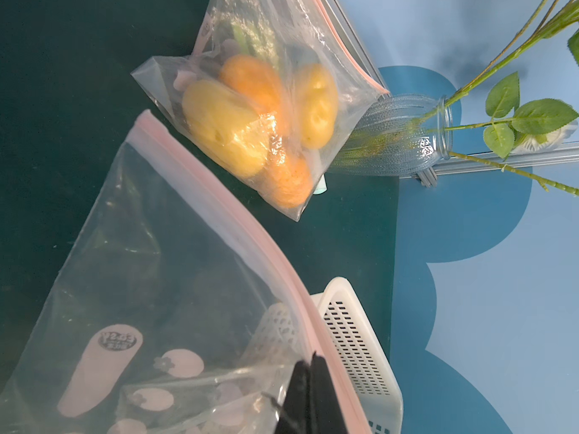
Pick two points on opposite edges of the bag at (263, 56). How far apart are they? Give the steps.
True span ≈ 19.0 cm
Opposite edges: (205, 16), (357, 121)
Apparent span = sqrt((357 - 205)^2 + (121 - 16)^2) = 185 px
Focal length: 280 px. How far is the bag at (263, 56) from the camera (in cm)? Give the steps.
Distance = focal length * true span / apparent span = 280 * 19.0 / 185 = 28.8 cm
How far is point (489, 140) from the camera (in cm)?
37.6
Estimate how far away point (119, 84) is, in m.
0.219
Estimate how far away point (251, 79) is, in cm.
25.1
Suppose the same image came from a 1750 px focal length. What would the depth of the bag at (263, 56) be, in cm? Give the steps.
Distance = focal length * true span / apparent span = 1750 * 19.0 / 185 = 179.7 cm
